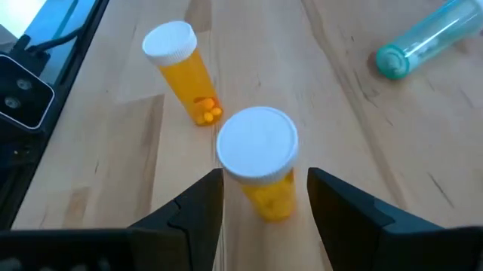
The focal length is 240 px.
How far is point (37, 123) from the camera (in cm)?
17.9
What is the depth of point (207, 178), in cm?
9.4
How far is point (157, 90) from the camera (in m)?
0.189
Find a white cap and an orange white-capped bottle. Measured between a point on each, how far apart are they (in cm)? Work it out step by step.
White cap: at (257, 141), depth: about 7.6 cm
Orange white-capped bottle: at (170, 44), depth: about 11.6 cm
Offset across the image: about 6.1 cm
Depth offset = 11.6 - 7.6 = 4.0 cm
Straight-line distance = sqrt(offset across the image^2 + depth offset^2) = sqrt(6.1^2 + 4.0^2) = 7.3 cm
